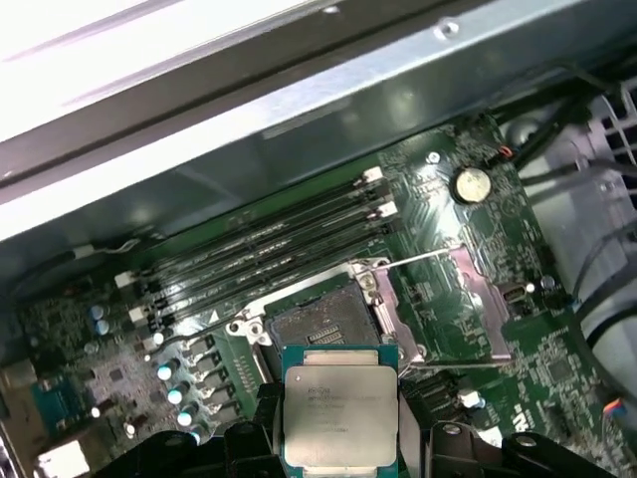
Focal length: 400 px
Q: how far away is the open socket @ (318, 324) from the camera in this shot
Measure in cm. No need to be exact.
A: Maybe 23cm.
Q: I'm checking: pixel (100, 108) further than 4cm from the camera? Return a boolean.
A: True
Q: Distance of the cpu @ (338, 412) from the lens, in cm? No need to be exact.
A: Looks like 15cm.
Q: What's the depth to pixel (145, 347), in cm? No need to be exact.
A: Pixel (145, 347) sits about 23cm away.
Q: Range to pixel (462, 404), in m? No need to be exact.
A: Approximately 0.22m.
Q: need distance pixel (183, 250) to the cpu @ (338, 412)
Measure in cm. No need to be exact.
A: I'd say 13cm.
